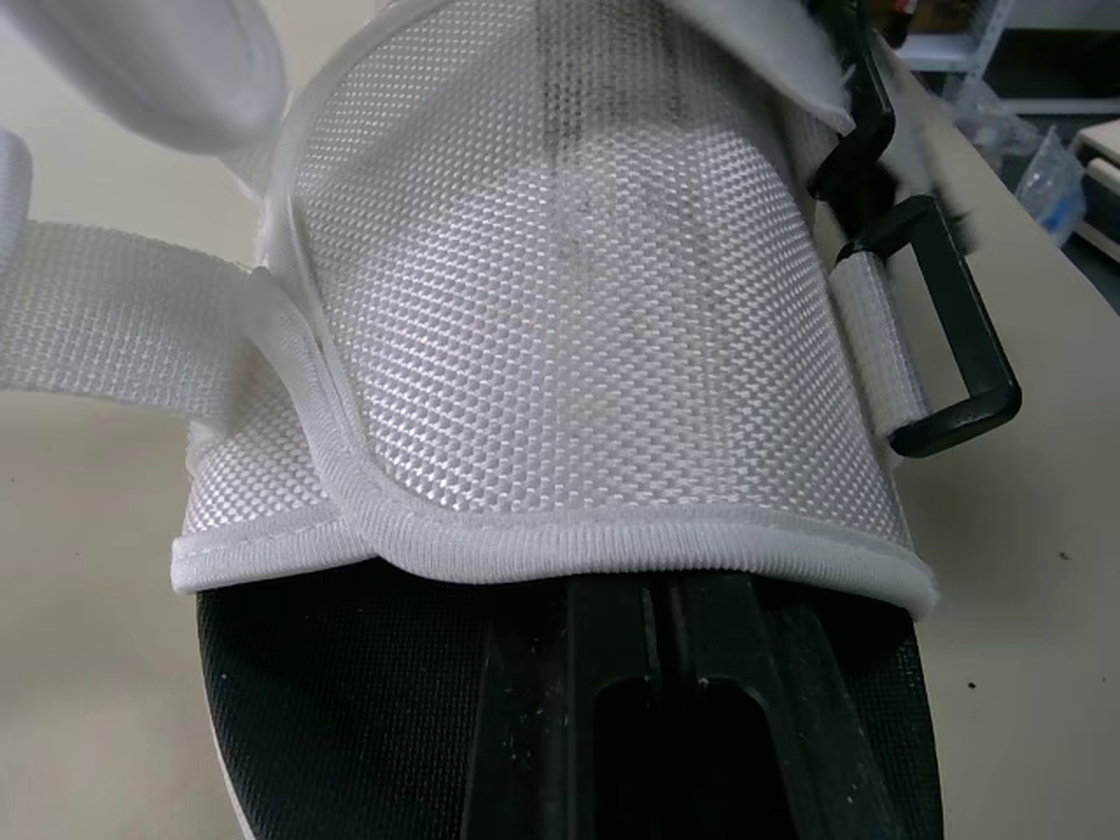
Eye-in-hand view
[request] Longest side of the thin white strap @ <893, 392> — how long (millimeters)?
[reply] 26 mm
